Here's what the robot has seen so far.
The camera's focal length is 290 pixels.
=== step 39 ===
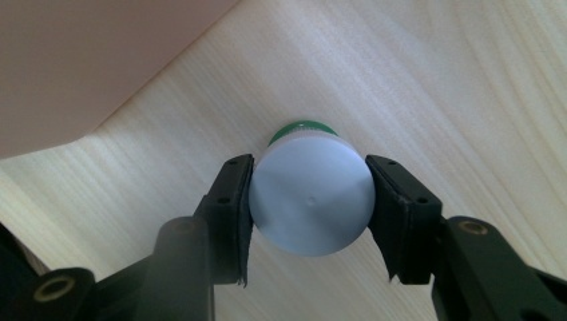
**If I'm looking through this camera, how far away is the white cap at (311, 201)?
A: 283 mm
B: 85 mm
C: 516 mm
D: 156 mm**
B

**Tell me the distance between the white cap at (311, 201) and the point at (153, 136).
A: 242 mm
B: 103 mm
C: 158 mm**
B

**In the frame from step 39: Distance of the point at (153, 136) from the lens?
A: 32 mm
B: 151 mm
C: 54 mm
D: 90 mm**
B

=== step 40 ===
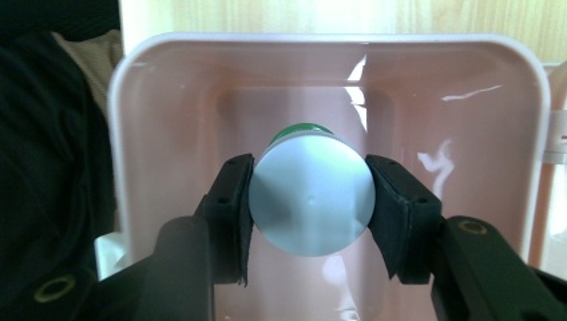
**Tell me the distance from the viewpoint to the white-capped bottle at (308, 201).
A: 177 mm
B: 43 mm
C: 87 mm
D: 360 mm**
C

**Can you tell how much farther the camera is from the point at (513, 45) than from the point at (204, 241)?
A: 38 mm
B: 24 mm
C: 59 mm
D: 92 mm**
A

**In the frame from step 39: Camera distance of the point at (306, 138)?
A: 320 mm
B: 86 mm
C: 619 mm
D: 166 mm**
B

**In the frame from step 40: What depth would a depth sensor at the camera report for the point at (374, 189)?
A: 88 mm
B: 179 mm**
A

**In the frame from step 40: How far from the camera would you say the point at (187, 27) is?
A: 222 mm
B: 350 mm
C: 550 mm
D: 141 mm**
A

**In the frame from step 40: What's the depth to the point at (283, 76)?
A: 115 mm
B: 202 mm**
B

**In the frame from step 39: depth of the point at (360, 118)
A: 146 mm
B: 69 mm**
A

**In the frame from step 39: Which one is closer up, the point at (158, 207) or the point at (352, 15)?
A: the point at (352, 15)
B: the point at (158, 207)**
A

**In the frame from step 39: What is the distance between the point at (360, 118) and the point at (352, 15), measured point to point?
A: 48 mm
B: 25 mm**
A

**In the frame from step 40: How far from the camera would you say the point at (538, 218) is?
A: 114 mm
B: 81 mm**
A

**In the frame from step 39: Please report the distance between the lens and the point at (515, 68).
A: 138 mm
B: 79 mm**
A

